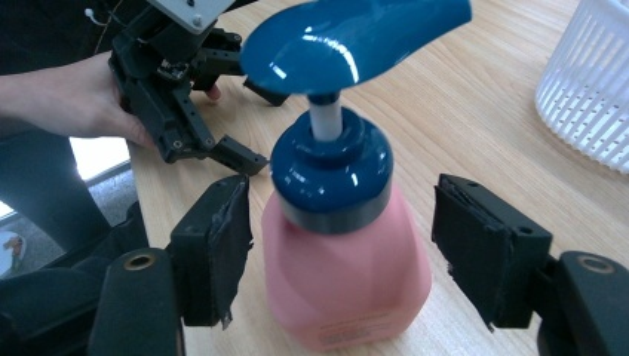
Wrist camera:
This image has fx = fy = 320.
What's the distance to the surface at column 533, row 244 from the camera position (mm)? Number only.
68
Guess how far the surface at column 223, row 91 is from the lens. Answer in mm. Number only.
337
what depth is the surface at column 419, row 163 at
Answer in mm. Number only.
250
